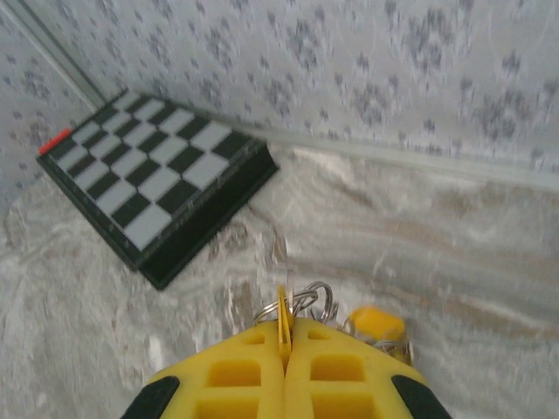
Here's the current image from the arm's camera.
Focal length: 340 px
Prompt: Range to pixel column 448, row 185?
Response: About 11.6 inches.

Prompt: How far into the scene is the keys located at column 377, row 323, counting from the camera?
Response: About 8.9 inches.

Prompt: Camera distance of pixel column 80, row 36?
Response: About 21.2 inches.

